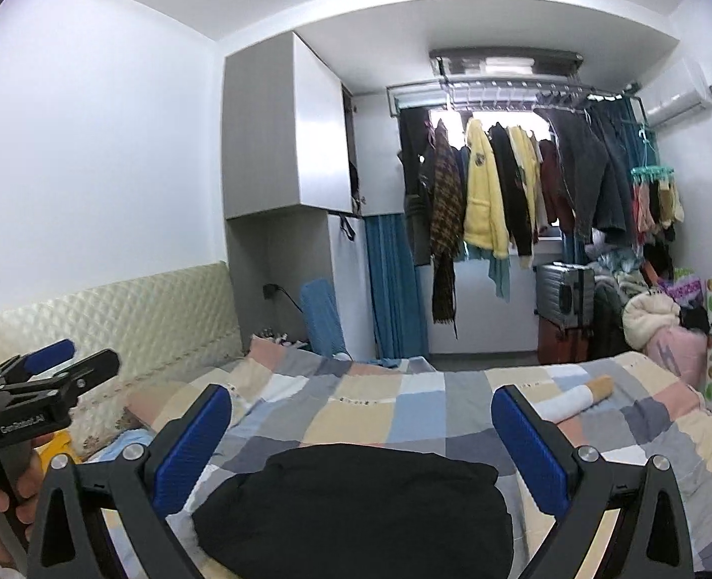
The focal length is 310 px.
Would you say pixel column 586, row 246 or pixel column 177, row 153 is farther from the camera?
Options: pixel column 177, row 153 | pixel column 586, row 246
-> pixel column 586, row 246
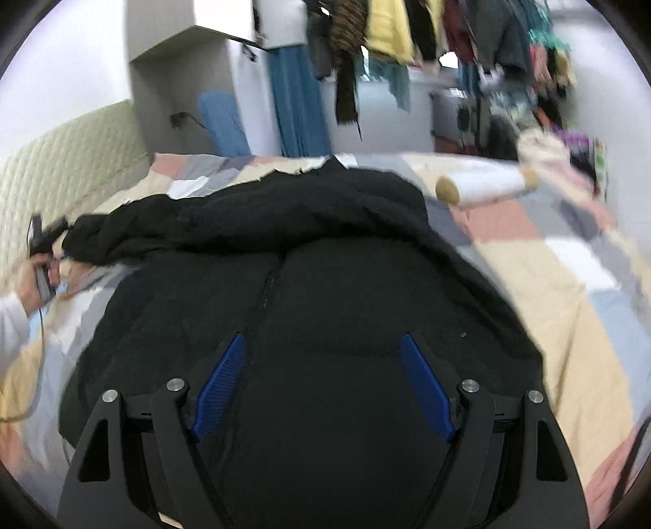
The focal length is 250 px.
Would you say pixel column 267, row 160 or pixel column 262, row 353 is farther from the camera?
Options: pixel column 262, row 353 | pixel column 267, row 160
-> pixel column 267, row 160
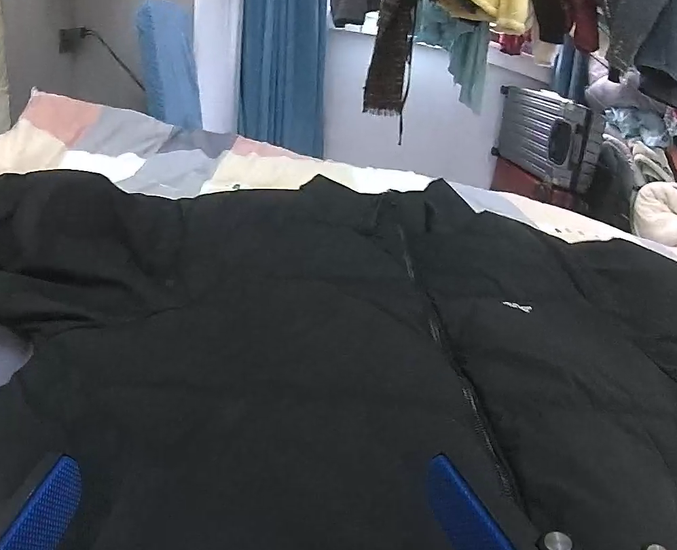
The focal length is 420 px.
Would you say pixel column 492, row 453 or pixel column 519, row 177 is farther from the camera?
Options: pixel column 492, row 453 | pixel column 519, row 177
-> pixel column 519, row 177
